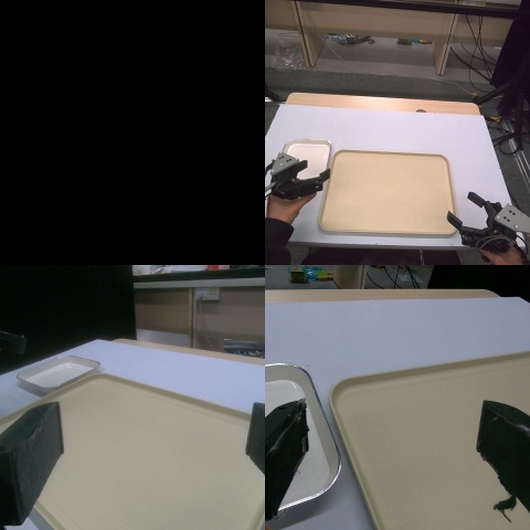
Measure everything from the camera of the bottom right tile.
Question: What distance separates the beige tray at (428,425) from the camera?
Options: 42 centimetres | 72 centimetres | 25 centimetres
Answer: 25 centimetres

Question: what depth is point (485,335) at
Options: 76 centimetres | 14 centimetres | 24 centimetres | 43 centimetres
Answer: 43 centimetres

Question: Depth to point (515,510), please.
Options: 41 centimetres | 21 centimetres
Answer: 21 centimetres

Question: Work out how far point (379,278) is from the camera's viewpoint.
Options: 338 centimetres | 105 centimetres | 189 centimetres
Answer: 189 centimetres

Question: Of point (458,431) and point (290,471), which has the smaller depth?
Options: point (458,431) | point (290,471)
Answer: point (290,471)

Question: Next, the distance between point (529,316) and the beige tray at (428,425).
Options: 21 centimetres | 44 centimetres
Answer: 44 centimetres

